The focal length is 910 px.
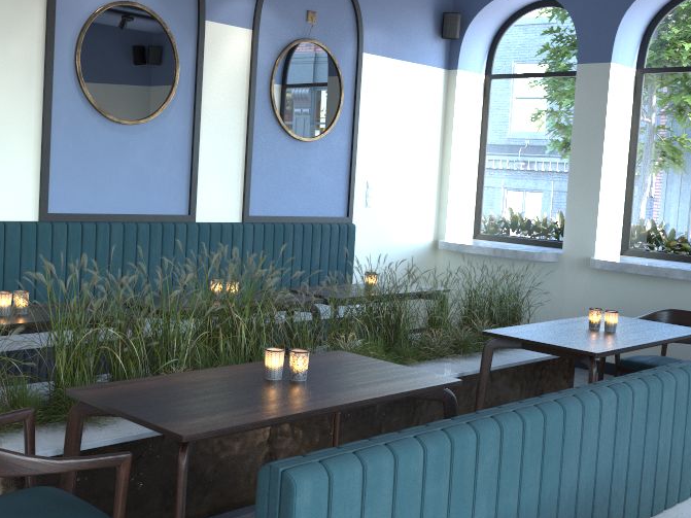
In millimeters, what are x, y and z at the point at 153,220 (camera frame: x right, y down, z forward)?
(-1407, -280, 6652)

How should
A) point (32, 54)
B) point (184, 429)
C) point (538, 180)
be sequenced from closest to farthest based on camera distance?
point (184, 429)
point (32, 54)
point (538, 180)

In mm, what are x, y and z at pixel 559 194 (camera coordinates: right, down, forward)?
(2054, -625, 8845)

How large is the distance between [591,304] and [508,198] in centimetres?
160

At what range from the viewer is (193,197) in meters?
6.89

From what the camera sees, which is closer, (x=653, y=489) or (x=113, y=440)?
(x=653, y=489)

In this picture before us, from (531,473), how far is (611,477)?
1.69ft

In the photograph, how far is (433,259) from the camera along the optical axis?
9.22 m

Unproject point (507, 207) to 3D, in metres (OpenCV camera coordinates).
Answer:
(1.62, -0.52, 9.24)

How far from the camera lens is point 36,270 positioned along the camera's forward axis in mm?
5950

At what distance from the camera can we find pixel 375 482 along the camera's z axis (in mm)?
2081

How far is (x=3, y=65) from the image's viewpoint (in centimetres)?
570

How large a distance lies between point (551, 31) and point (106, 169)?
4710 millimetres

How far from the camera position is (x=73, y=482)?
326 centimetres

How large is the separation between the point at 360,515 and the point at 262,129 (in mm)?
5586

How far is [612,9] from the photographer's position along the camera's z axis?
7900 mm

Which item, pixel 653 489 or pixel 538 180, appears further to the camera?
pixel 538 180

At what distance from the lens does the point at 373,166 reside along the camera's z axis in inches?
331

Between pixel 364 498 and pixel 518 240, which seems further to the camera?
pixel 518 240

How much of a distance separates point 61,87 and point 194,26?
1222 millimetres

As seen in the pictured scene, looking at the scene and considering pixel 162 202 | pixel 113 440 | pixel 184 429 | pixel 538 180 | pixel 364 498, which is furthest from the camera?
pixel 538 180

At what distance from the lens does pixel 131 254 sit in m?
6.48

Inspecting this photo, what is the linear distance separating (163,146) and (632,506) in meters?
4.56
